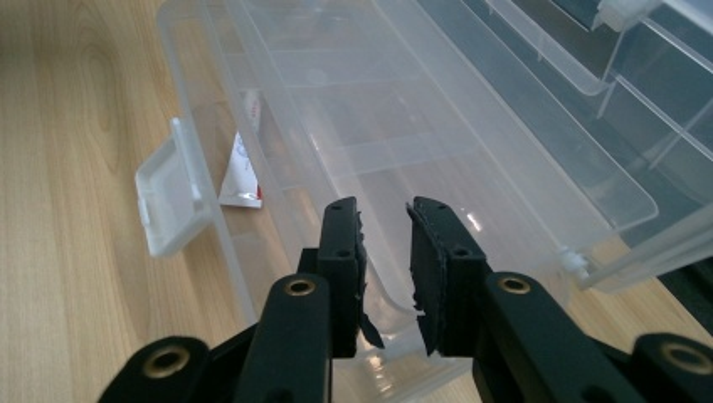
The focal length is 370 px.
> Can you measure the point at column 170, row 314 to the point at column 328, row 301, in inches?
9 inches
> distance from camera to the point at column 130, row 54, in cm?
38 centimetres
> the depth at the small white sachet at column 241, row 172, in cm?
31 centimetres
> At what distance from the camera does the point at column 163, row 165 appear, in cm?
23 centimetres
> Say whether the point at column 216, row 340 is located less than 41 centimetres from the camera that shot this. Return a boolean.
true
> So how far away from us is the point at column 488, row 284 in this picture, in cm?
7 centimetres
